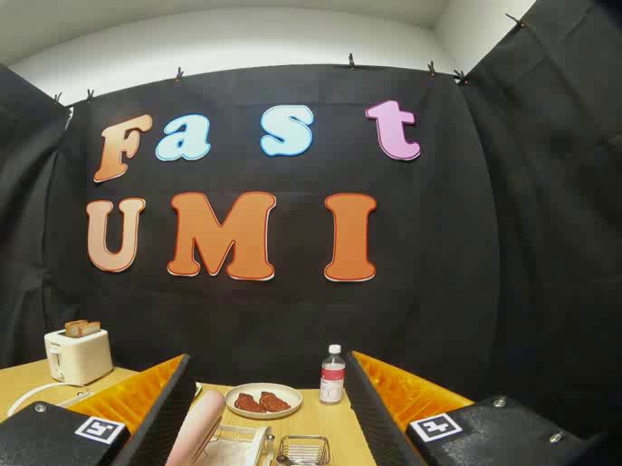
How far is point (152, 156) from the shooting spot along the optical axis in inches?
36.83

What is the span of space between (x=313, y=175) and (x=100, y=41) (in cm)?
252.9

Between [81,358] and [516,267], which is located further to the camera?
[516,267]

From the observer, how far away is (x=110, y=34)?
154.1 cm

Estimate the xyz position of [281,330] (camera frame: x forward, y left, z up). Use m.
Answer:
(0.792, 0.078, -0.316)

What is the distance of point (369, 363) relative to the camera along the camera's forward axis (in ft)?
0.421

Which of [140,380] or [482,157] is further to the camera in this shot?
[482,157]

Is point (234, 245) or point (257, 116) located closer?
point (234, 245)

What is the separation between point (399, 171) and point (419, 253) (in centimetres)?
30.5

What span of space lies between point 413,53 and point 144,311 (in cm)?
219.8

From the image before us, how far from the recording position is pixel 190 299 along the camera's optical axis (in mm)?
806

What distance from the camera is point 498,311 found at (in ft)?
2.561

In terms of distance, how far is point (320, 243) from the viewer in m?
0.847

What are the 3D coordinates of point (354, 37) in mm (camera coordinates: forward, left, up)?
(1567, -352, 1495)

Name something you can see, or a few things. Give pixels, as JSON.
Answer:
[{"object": "spoon", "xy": [294, 461]}]

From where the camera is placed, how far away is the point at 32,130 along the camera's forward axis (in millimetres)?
785

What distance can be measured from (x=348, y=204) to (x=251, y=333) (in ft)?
1.688

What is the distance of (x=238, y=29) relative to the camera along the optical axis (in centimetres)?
155.5
